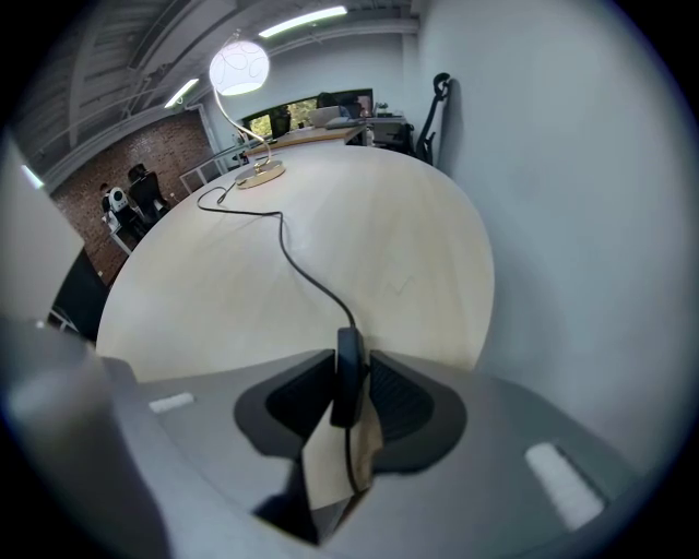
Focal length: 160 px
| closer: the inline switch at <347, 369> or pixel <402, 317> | The inline switch at <347, 369>. |
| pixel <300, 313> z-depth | 5.4 in. |
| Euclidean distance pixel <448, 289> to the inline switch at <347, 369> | 4.4 in. |
